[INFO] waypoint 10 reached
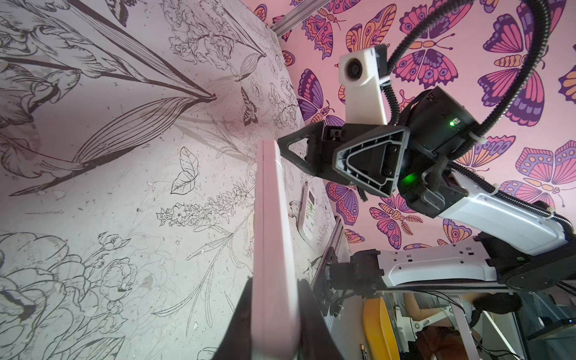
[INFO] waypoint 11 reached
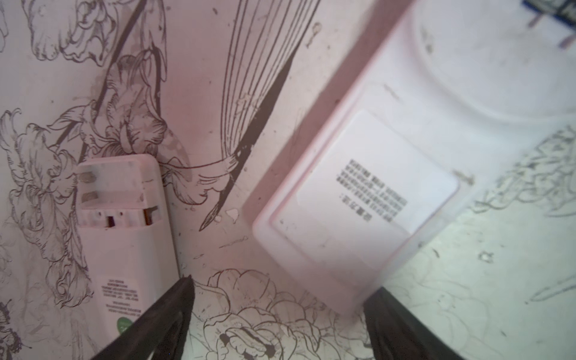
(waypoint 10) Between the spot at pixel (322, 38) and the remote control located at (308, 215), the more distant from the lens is the spot at pixel (322, 38).
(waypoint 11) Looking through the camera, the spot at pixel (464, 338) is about 0.088m away.
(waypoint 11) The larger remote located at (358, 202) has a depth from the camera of 0.075m.
